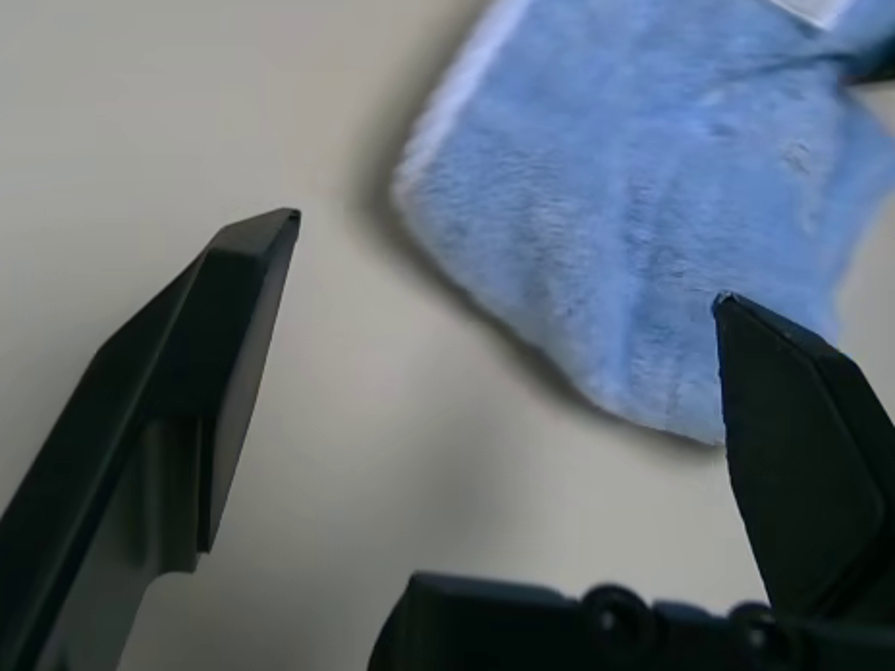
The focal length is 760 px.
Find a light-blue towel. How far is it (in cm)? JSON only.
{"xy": [564, 186], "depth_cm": 19.6}
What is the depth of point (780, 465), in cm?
10.0
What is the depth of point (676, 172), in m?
0.208
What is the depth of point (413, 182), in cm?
19.4
